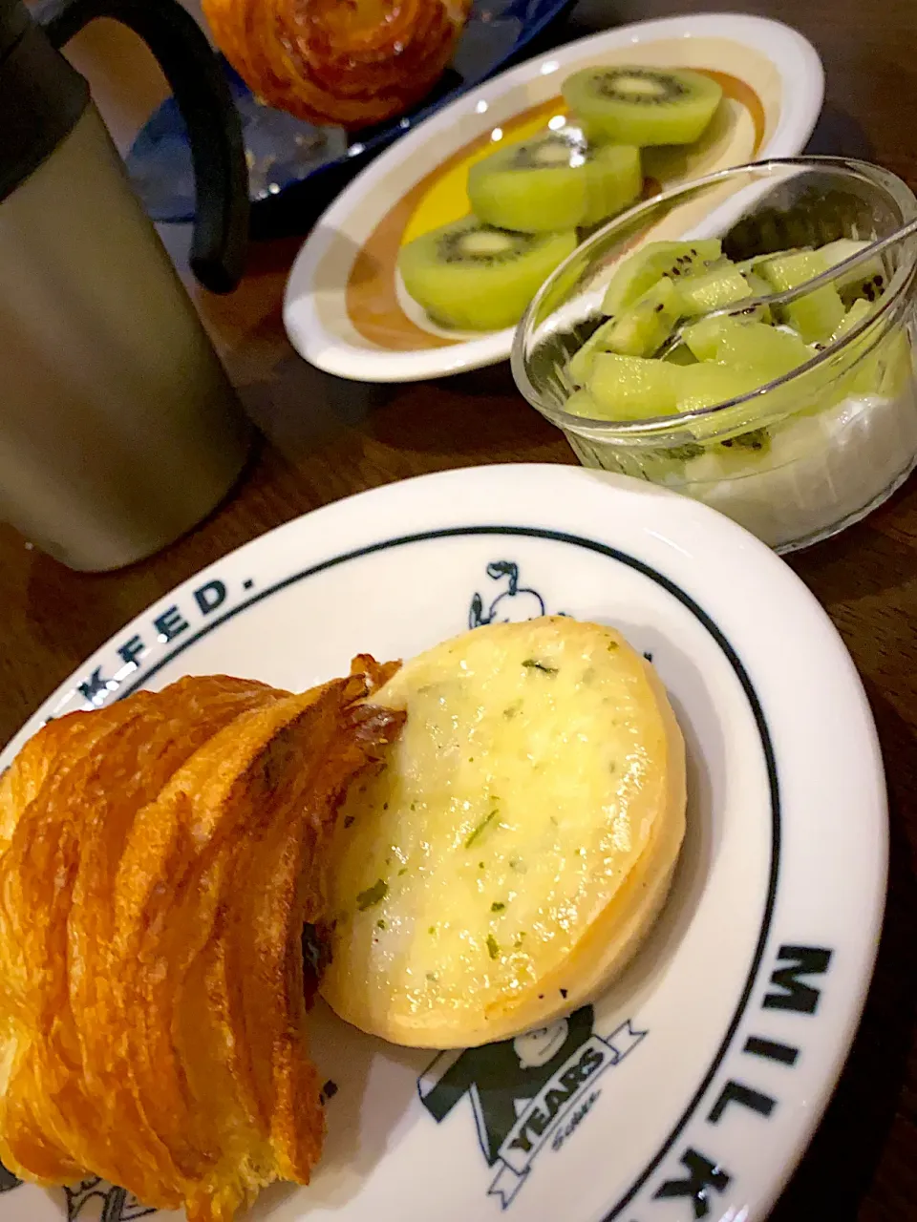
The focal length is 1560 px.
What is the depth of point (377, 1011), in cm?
29.3
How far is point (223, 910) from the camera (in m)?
0.287
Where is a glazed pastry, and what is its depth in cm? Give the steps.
Position in the image: (504, 836)
Opposite edges: (401, 1042), (607, 627)
Size in the image = √((607 - 401)² + (1042 - 627)²) = 463 px
Real size ≈ 8.8 cm
Depth = focal length × real size / size in the image = 1560 × 8.8 / 463 = 29.7 cm
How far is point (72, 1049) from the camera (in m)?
0.285
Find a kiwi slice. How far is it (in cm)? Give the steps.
Position in the image: (479, 271)
Opposite edges: (404, 283), (571, 253)
Size in the image = √((571 - 404)² + (283 - 253)²) = 170 px
Real size ≈ 4.6 cm
Depth = focal length × real size / size in the image = 1560 × 4.6 / 170 = 42.2 cm
